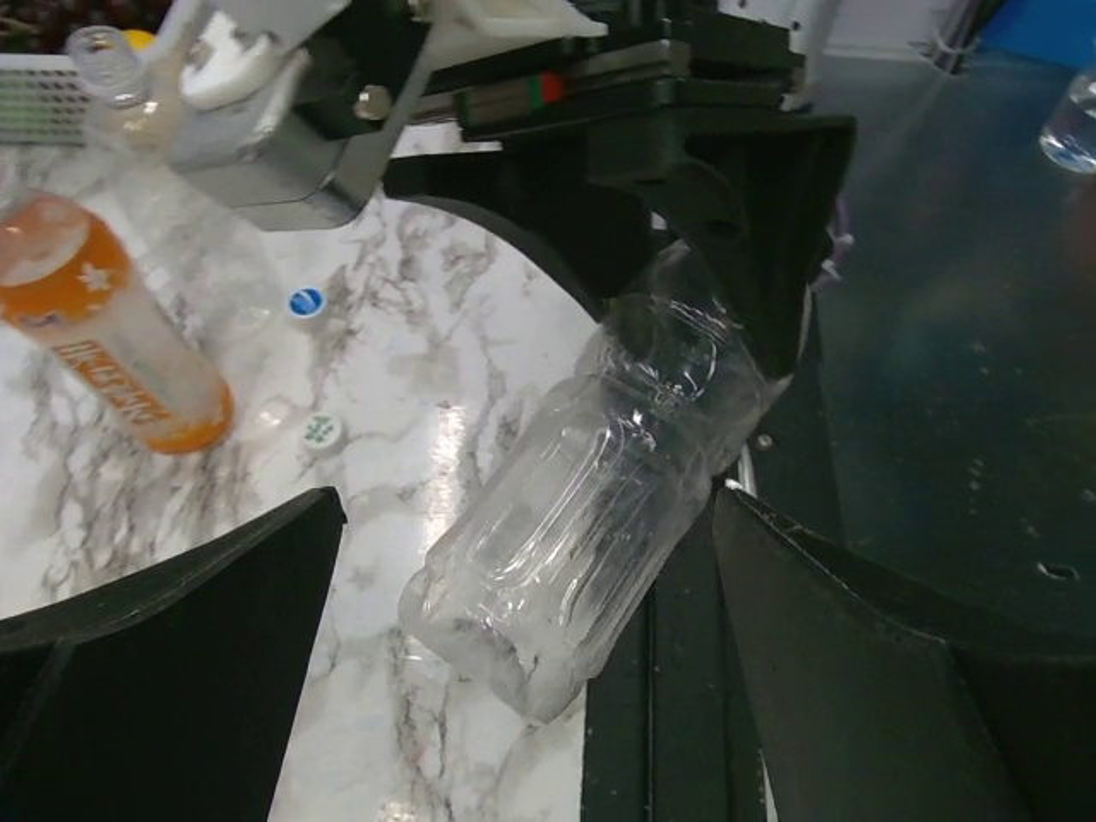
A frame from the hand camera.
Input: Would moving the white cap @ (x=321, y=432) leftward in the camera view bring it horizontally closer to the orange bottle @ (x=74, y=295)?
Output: Yes.
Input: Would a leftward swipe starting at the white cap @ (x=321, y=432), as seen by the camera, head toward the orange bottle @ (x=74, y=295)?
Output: Yes.
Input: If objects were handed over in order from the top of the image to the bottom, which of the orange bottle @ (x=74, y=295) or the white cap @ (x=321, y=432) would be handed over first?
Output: The orange bottle.
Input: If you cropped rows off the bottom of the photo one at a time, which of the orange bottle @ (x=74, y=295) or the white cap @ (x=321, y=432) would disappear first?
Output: The white cap.
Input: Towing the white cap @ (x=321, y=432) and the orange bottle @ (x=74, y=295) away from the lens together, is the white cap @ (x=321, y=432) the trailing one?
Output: No.
